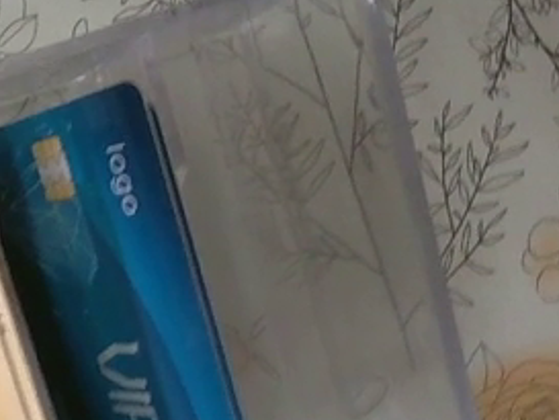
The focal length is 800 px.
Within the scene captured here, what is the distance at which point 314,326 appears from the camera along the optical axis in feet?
0.616

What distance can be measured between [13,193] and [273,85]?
0.064 metres

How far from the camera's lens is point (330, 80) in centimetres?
18.2

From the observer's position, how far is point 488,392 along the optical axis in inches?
7.73

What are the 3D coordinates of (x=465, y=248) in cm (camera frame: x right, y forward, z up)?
(4.1, 19.2, -0.9)

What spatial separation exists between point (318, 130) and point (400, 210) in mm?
26

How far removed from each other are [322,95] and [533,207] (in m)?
0.055

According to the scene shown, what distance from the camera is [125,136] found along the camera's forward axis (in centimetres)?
12.4

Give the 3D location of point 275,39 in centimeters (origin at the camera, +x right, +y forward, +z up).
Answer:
(-0.2, 18.0, 3.7)

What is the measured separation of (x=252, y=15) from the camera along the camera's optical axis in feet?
0.571

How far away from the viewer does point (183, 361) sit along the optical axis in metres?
0.131

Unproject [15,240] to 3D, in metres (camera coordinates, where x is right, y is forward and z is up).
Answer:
(-0.051, 0.149, -0.006)

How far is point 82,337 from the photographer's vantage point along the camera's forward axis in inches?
5.68

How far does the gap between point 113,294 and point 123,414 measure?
0.080 ft

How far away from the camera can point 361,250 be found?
0.616 ft

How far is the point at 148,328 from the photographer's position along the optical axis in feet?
0.437

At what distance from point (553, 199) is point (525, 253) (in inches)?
0.53
